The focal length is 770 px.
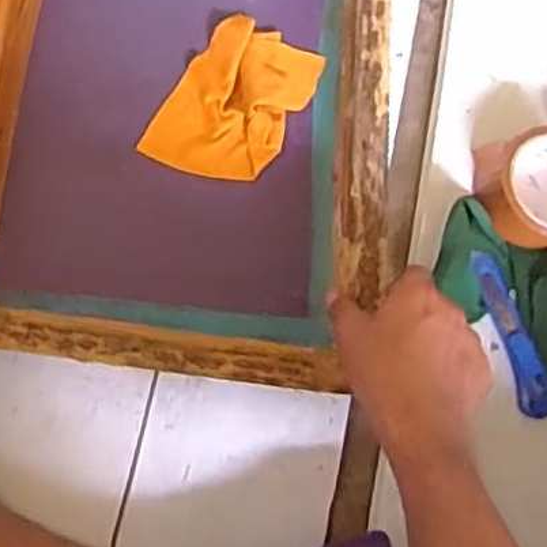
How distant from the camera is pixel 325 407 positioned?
662mm

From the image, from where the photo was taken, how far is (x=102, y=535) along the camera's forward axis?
0.615 metres

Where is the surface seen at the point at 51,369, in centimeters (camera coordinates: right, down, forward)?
(-17.6, 7.6, 60.9)

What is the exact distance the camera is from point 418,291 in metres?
0.566

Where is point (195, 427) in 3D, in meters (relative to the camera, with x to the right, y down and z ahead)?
(-0.065, 0.120, 0.640)

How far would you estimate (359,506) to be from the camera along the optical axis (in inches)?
26.17

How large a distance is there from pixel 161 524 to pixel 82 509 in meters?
0.062

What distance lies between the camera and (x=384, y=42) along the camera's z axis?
65.9cm

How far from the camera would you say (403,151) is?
71.7cm

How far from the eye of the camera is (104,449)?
618 mm

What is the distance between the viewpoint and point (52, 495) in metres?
0.606

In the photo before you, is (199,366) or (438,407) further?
(199,366)

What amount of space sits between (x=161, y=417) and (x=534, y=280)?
32.8 centimetres

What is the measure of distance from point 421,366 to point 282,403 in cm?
14.9

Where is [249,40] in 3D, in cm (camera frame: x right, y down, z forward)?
(-1.9, -20.0, 64.8)

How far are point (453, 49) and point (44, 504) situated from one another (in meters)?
0.515

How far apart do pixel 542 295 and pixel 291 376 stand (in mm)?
227

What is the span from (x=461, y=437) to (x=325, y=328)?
140 mm

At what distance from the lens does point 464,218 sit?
0.663m
